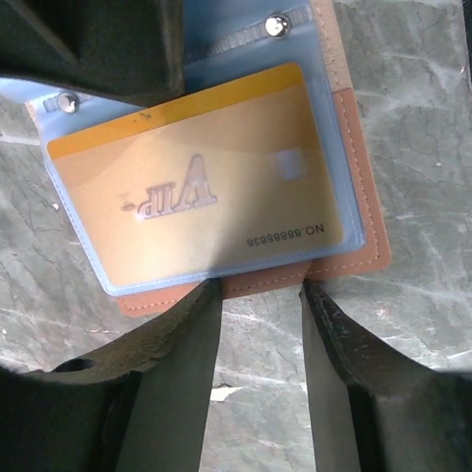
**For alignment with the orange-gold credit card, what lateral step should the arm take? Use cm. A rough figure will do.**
2cm left

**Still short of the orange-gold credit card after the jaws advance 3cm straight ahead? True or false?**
false

